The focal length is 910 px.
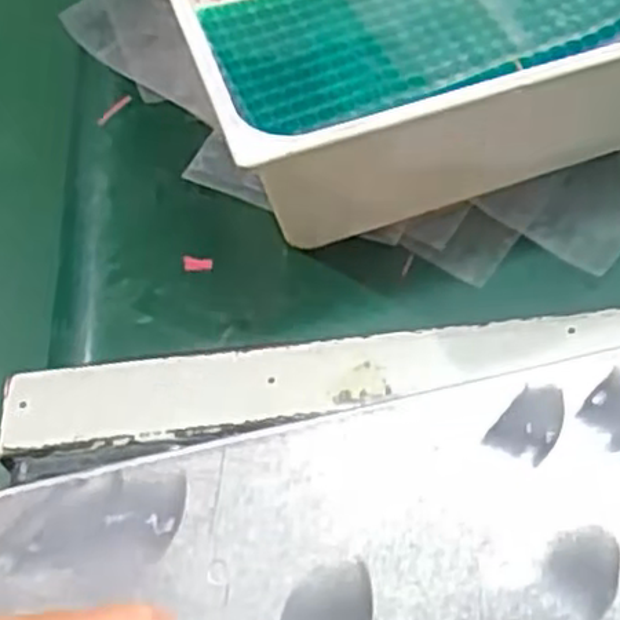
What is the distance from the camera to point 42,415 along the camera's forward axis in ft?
1.623

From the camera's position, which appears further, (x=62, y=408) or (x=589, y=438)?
(x=62, y=408)

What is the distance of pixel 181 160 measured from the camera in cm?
57.7

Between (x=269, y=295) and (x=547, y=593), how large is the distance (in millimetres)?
260

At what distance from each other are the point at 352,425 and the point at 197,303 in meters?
0.201

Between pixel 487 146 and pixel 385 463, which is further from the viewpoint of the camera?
pixel 487 146

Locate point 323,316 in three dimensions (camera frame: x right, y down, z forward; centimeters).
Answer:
(0.8, 0.3, 51.0)

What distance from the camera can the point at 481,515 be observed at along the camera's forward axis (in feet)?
1.051

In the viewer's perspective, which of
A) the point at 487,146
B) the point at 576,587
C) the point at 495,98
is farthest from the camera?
the point at 487,146

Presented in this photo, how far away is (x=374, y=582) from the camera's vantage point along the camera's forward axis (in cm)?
31.2

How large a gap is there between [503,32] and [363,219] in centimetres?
18.2

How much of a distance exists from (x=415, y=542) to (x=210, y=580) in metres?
0.071

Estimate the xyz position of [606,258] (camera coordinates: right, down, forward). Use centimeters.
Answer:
(17.3, -3.0, 51.6)

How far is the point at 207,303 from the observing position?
52.0 centimetres

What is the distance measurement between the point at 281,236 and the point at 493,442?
240 millimetres

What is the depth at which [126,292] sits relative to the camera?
21.07 inches

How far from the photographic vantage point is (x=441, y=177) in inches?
19.93

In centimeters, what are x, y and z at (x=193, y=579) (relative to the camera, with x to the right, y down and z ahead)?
(-3.9, 9.1, 31.8)

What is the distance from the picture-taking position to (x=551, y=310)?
49.8 centimetres

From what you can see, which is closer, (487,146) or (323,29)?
(487,146)

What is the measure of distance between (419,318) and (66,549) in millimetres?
241

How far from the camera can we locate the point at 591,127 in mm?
509

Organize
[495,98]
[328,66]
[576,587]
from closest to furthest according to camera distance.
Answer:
[576,587] → [495,98] → [328,66]
